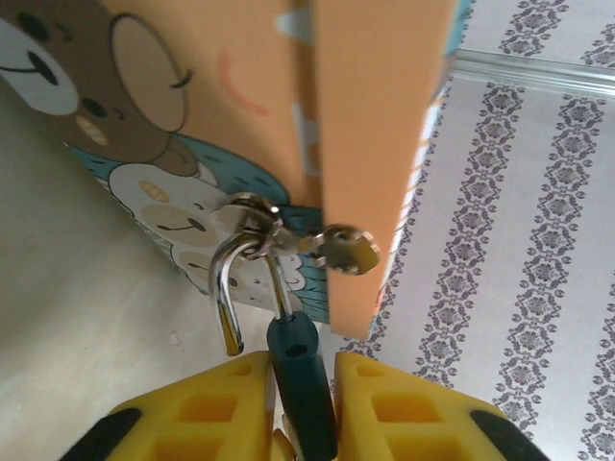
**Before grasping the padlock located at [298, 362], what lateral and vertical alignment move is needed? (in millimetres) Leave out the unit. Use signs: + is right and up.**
[-1, 14]

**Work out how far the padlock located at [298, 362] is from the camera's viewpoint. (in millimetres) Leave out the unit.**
77

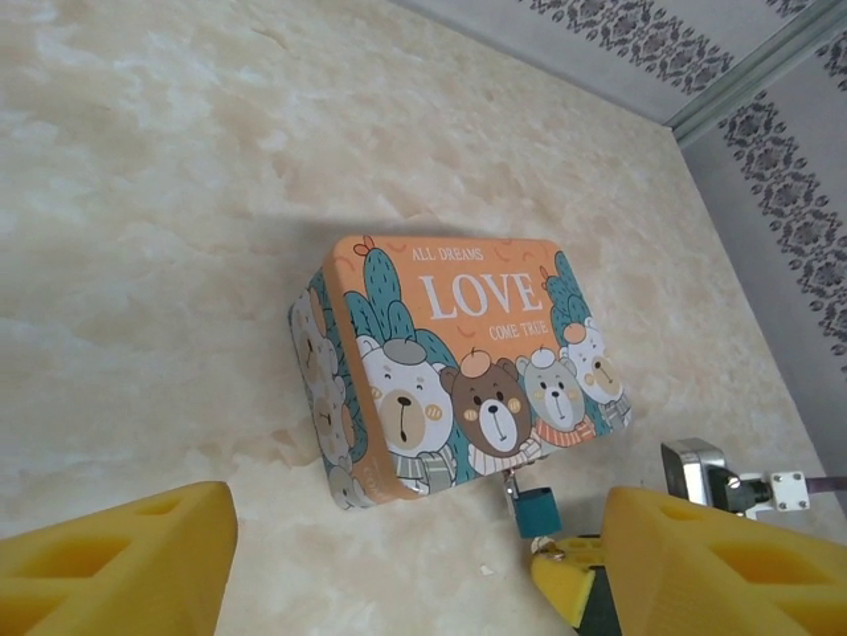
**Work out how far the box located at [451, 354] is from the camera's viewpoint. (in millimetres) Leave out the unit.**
261

